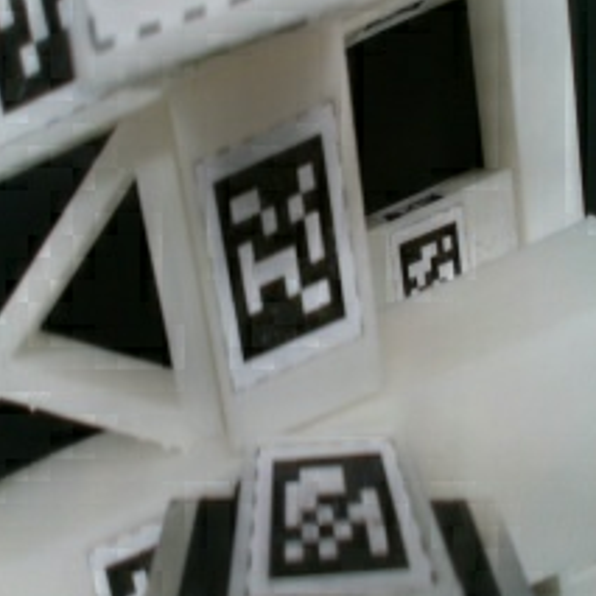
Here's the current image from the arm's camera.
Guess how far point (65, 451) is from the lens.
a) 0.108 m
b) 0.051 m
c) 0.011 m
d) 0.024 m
a)
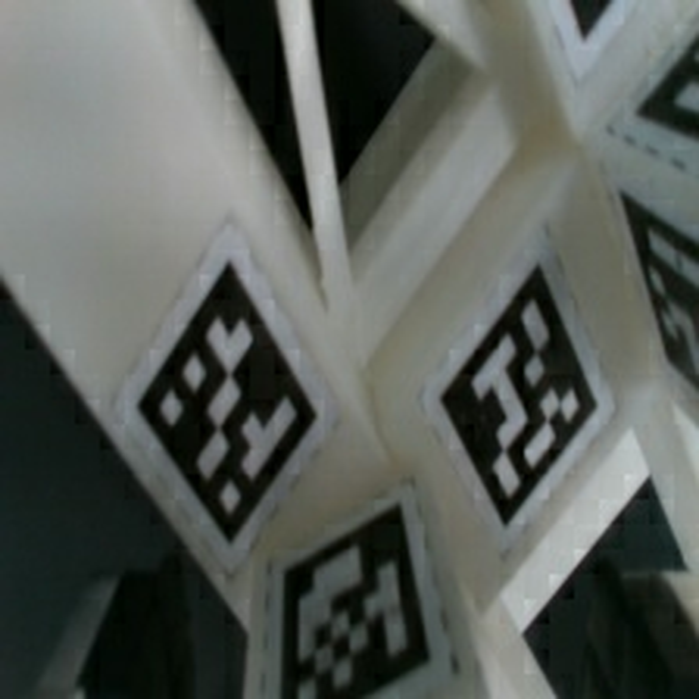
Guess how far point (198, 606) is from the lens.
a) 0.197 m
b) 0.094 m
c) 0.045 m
a)
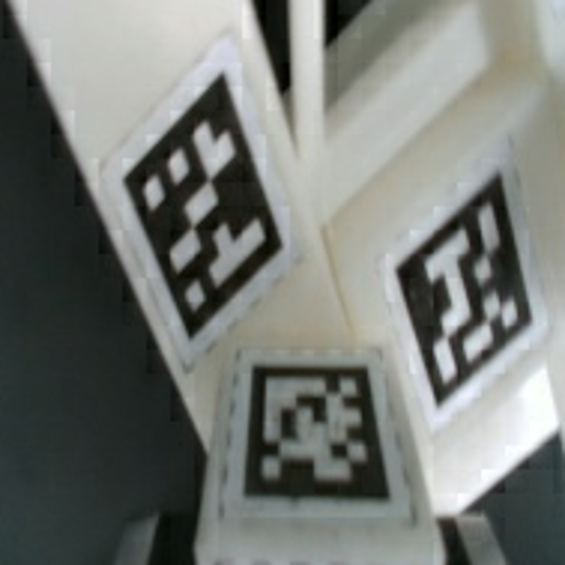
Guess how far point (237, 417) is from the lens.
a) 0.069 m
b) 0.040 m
a)
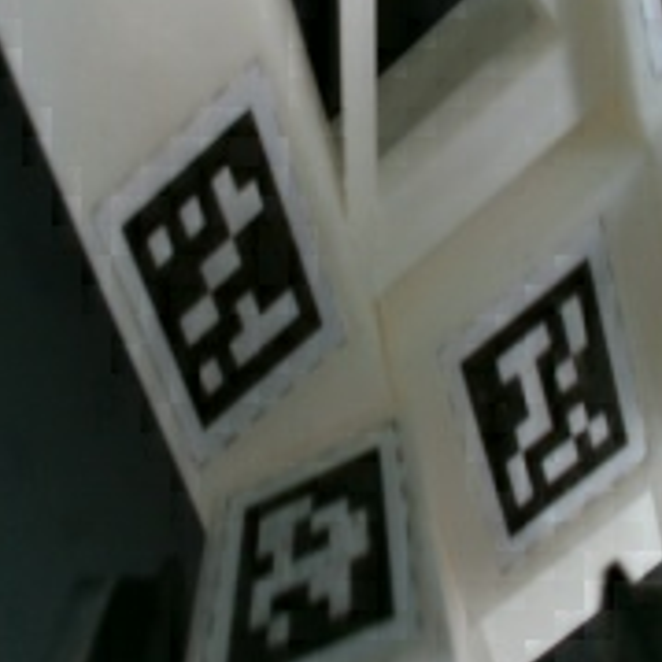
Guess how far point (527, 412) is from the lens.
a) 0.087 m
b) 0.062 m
a)
